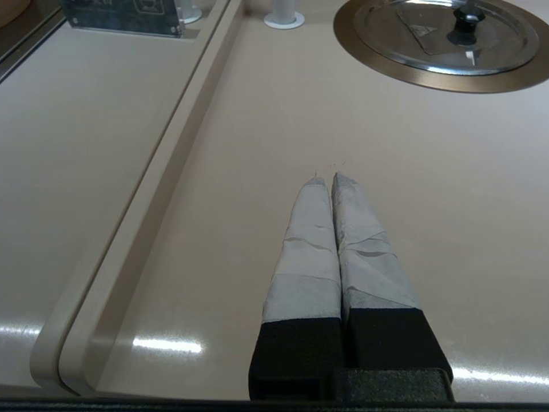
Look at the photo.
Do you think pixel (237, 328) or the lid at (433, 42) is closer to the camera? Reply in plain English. It's pixel (237, 328).
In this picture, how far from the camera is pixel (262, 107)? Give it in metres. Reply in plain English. It's roughly 0.386 metres from the lens.
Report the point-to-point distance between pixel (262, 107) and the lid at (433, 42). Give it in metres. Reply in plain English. Best guess: 0.240 metres.
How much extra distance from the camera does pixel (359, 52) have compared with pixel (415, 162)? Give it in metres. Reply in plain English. Roughly 0.119 metres farther from the camera.
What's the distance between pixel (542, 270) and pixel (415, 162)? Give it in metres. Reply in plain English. Just about 0.132 metres.
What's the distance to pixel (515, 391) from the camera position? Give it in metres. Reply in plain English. The depth is 0.205 metres.
